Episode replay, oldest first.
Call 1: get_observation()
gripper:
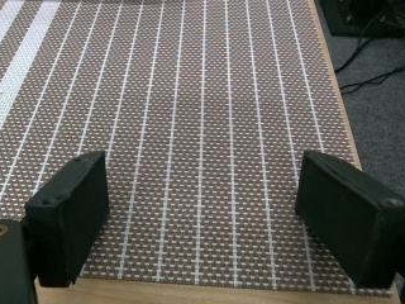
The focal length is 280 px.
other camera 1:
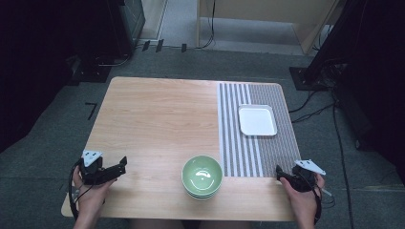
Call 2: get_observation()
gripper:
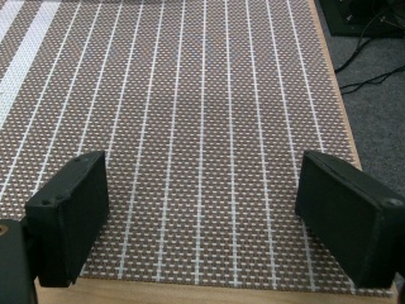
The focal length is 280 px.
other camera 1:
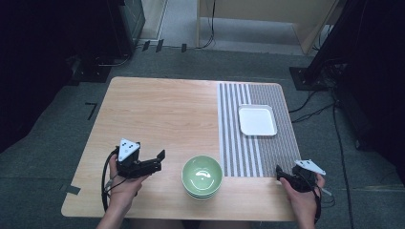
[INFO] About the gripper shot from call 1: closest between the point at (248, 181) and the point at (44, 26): point at (248, 181)
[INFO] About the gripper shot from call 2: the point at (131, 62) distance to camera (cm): 14.0
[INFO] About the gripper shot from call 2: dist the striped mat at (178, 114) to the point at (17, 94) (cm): 7.9
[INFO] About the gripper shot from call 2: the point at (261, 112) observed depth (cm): 13.0
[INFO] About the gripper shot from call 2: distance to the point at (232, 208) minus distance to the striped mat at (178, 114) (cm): -2.0
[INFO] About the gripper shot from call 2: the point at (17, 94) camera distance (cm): 12.5
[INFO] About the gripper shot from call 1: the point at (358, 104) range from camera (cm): 99.8
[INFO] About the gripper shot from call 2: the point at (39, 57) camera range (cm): 13.8
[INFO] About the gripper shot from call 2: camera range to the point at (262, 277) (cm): 9.4
